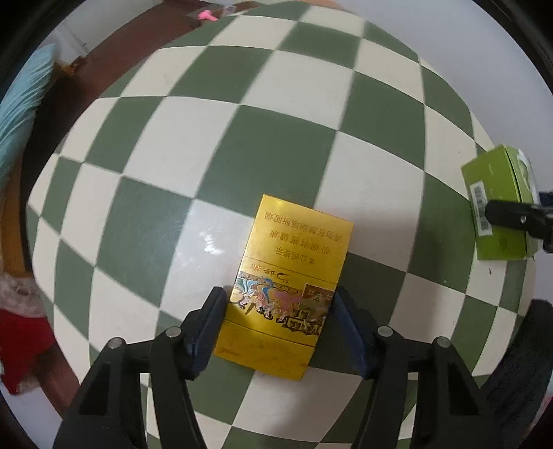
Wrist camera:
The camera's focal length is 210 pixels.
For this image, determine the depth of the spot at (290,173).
Somewhere near 5.3 inches.
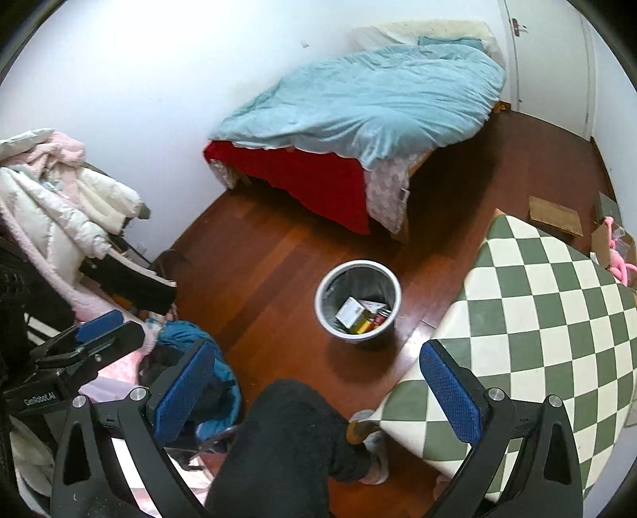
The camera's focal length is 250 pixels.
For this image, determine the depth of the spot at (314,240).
Somewhere near 50.7 inches.
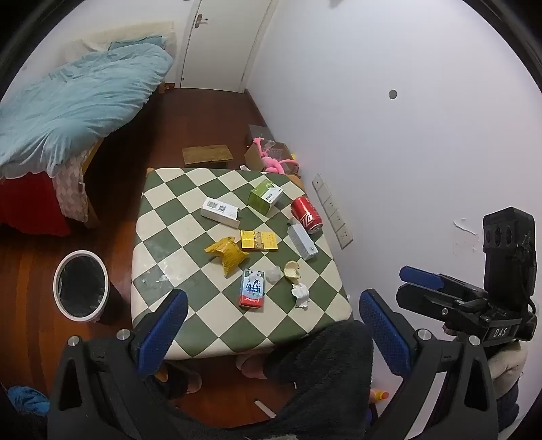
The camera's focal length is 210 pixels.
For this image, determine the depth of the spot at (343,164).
Somewhere near 38.0 inches.
